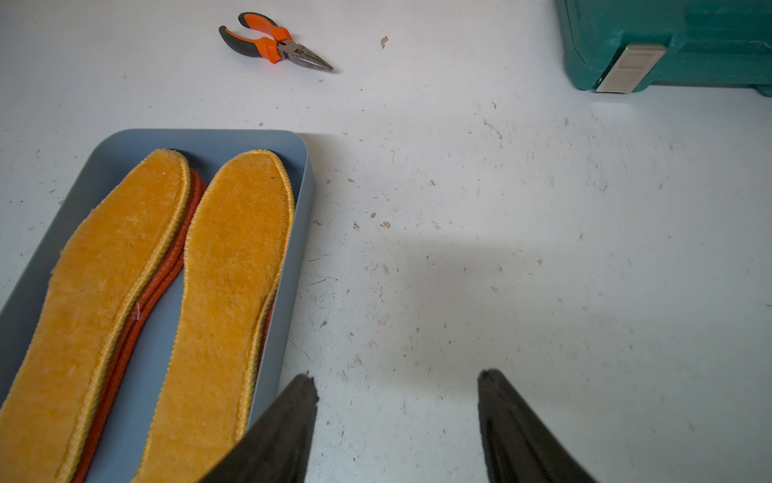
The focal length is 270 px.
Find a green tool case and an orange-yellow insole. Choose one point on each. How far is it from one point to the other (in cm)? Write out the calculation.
Green tool case: pixel (633, 44), depth: about 22.7 cm
Orange-yellow insole: pixel (242, 218), depth: about 20.6 cm
Gap across the image: about 34.7 cm
Depth gap = 22.7 - 20.6 = 2.1 cm
Distance = sqrt(gap across the image^2 + depth gap^2) = sqrt(34.7^2 + 2.1^2) = 34.8 cm
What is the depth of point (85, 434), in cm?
16.8
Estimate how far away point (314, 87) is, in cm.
30.3
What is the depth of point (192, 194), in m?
0.229
